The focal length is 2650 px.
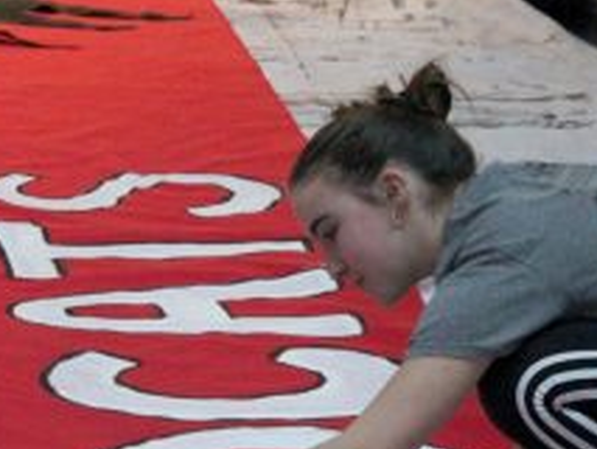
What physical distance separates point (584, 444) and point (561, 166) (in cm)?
32

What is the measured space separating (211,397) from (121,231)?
0.84 m

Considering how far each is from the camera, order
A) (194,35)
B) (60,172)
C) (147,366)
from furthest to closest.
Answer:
(194,35)
(60,172)
(147,366)

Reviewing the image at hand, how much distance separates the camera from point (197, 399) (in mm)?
3724

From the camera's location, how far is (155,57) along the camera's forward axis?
5792 millimetres

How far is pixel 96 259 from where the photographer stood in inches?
172

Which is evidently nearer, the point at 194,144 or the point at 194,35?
the point at 194,144

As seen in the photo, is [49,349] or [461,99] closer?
[49,349]

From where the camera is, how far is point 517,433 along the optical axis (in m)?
2.92

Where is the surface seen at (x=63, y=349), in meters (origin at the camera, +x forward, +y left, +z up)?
(3.90, 0.35, -0.18)

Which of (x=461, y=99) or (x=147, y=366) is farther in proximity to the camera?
(x=461, y=99)

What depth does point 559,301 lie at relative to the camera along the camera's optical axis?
2.84 meters

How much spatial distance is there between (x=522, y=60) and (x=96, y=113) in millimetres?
1167

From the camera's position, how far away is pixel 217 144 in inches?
201

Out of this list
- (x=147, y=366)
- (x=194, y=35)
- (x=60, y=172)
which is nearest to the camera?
(x=147, y=366)

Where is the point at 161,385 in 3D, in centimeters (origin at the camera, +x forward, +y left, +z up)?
(378, 20, -23)

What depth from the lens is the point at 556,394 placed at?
9.31ft

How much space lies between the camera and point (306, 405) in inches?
147

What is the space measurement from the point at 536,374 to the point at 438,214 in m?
0.20

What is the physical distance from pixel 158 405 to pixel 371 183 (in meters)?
0.94

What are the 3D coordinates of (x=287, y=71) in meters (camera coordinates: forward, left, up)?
(5.76, 0.02, 0.33)

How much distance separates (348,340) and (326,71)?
1867 millimetres

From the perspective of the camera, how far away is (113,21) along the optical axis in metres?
6.14
